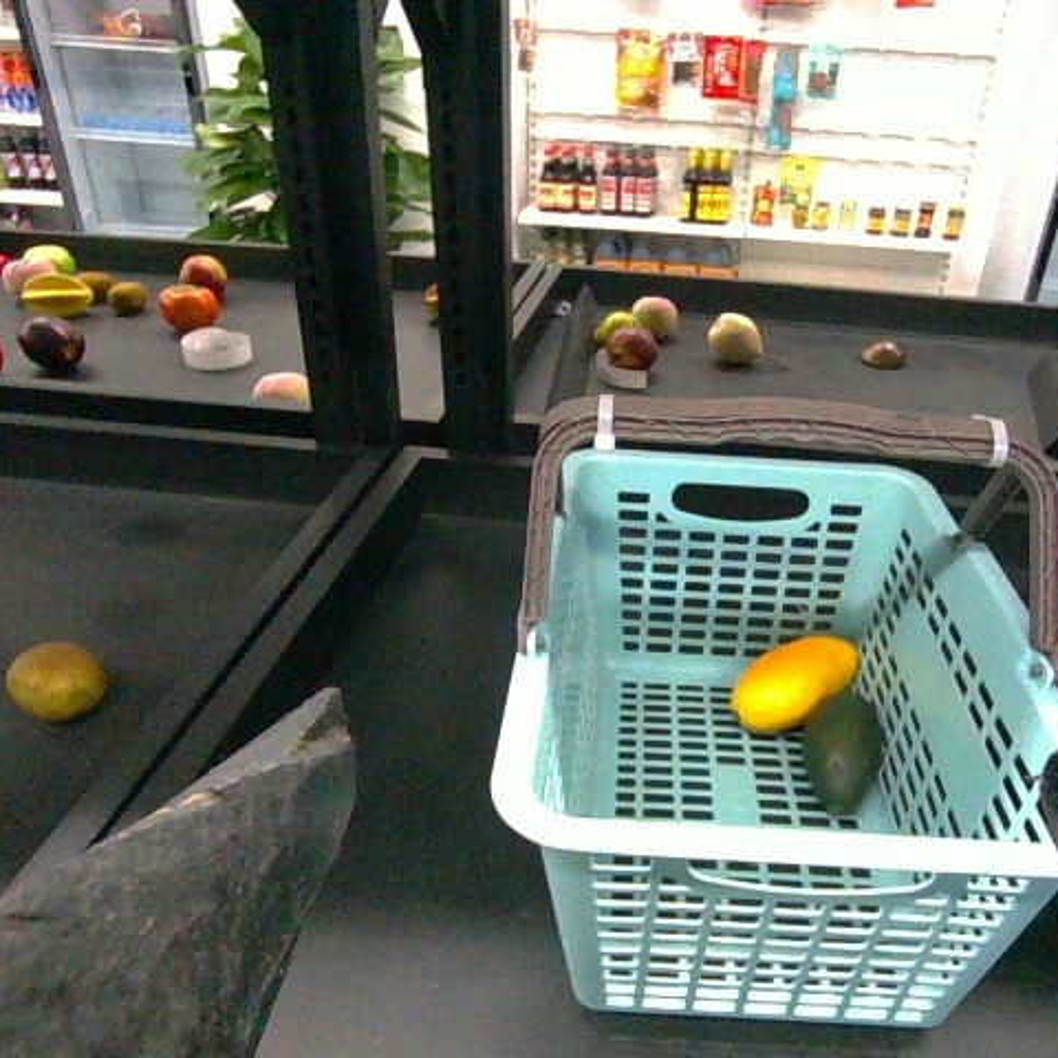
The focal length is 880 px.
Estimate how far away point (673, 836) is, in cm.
36.1
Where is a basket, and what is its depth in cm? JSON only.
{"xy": [713, 893], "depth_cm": 39.2}
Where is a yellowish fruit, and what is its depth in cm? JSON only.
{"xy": [56, 682], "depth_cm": 65.6}
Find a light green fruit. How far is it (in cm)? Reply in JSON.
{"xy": [620, 318], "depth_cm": 145.7}
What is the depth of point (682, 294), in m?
1.721
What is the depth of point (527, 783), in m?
0.383
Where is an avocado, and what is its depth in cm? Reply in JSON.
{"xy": [840, 732], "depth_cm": 62.4}
